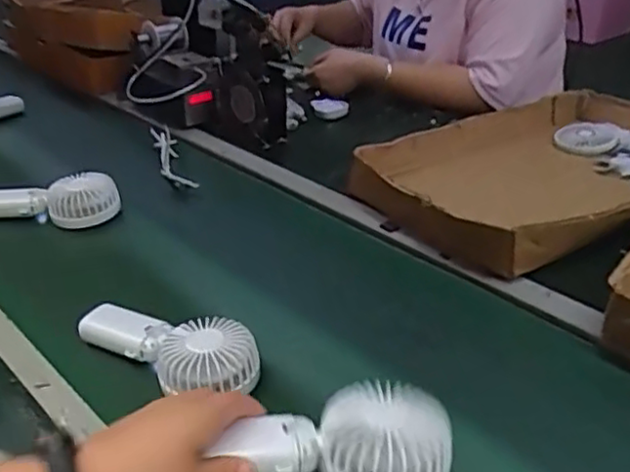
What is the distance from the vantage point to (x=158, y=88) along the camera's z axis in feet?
3.546

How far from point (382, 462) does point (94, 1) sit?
1107mm

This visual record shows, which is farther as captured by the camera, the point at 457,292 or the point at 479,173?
the point at 479,173

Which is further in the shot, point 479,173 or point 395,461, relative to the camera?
point 479,173

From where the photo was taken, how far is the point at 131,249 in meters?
0.875

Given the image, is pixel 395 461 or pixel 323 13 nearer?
pixel 395 461

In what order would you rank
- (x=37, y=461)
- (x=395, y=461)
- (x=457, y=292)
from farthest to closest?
1. (x=457, y=292)
2. (x=395, y=461)
3. (x=37, y=461)

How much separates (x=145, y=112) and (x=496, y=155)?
540 mm

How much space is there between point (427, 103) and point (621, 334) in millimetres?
654

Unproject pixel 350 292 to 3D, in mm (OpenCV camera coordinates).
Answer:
(43, 69, 858)

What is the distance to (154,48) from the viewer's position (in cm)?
116.1

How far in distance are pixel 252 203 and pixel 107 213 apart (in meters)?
0.196

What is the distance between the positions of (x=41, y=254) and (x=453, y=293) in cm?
61.4

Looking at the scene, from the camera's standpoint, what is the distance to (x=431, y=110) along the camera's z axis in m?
1.194

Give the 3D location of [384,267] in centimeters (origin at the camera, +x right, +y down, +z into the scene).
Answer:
(8.3, 3.8, 83.7)

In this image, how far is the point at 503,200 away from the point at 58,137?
0.686 m

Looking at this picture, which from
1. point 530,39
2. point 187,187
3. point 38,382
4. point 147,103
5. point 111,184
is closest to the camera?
point 38,382

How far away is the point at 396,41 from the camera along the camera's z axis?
1359 mm

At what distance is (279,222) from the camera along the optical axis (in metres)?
0.923

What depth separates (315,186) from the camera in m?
0.918

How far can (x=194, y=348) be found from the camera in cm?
59.5

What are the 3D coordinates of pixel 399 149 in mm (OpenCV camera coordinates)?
(119, -123, 988)

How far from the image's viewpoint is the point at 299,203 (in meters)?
0.926
